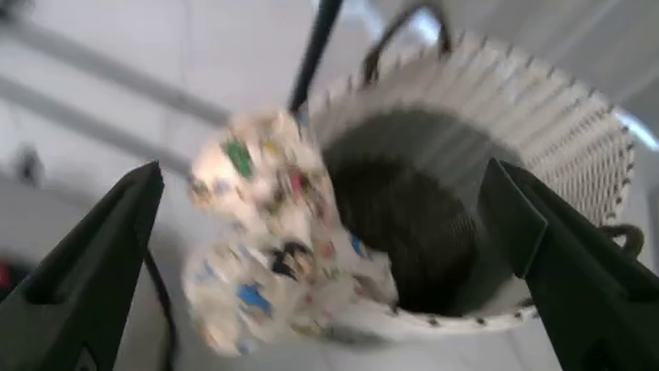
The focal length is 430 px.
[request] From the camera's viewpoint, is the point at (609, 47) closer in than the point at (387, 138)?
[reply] no
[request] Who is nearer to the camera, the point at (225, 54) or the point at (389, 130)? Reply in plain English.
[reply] Should be the point at (389, 130).
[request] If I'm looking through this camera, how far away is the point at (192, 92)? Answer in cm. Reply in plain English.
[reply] Somewhere near 94.8 centimetres.
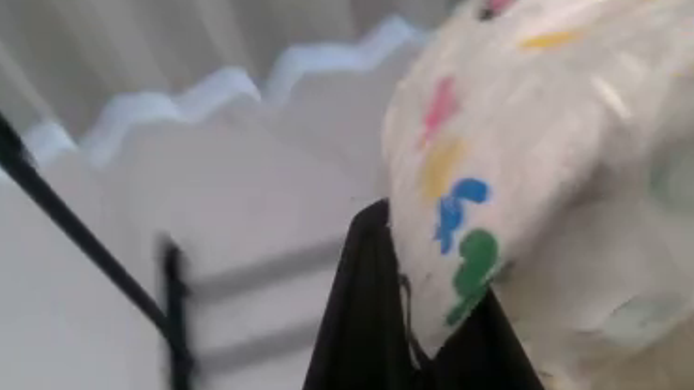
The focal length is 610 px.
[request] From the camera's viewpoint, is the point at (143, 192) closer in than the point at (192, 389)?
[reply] no
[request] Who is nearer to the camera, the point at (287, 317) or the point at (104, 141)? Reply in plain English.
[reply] Should be the point at (287, 317).
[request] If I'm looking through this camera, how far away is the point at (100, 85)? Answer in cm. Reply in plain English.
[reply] Somewhere near 131.8 centimetres.
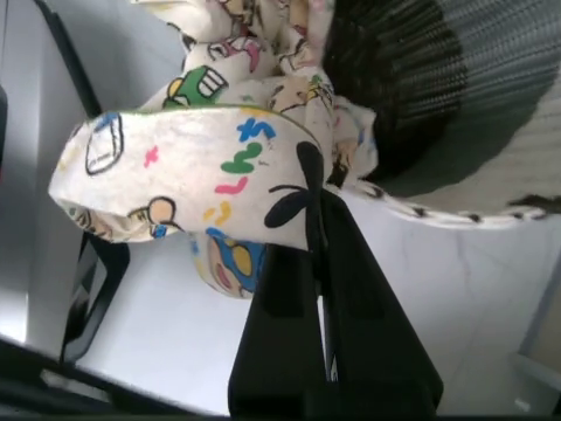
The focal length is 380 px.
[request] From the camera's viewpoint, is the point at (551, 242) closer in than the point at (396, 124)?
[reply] no
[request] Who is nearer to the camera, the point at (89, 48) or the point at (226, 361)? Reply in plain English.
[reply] Should be the point at (89, 48).
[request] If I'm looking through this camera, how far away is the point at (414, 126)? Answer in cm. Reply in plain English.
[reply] Somewhere near 66.6 centimetres.
